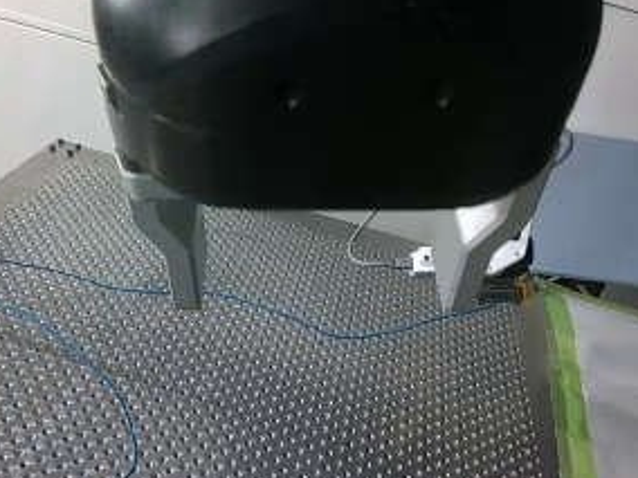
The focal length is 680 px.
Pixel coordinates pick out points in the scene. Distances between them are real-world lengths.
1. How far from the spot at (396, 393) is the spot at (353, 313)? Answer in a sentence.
Going straight from the spot at (353, 313) to the spot at (396, 393) covers 0.150 m.
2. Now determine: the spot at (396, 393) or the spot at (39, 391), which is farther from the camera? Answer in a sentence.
Between the spot at (396, 393) and the spot at (39, 391), the greater distance from the camera belongs to the spot at (396, 393).
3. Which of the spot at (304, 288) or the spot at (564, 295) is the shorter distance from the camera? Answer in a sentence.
Depth-wise, of the spot at (304, 288) and the spot at (564, 295), the nearer is the spot at (304, 288).
